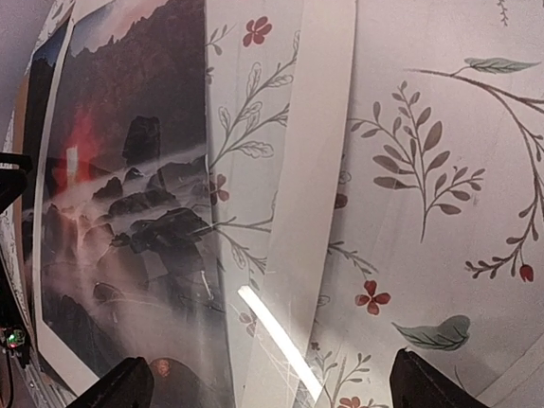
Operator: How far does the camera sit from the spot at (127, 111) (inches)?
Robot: 7.4
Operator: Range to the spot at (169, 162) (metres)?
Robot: 0.164
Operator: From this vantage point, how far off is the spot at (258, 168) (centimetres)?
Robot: 13.7
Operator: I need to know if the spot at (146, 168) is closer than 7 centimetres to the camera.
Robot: No.
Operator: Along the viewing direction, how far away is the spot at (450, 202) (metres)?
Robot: 0.099
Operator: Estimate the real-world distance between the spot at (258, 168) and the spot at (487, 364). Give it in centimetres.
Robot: 12.0
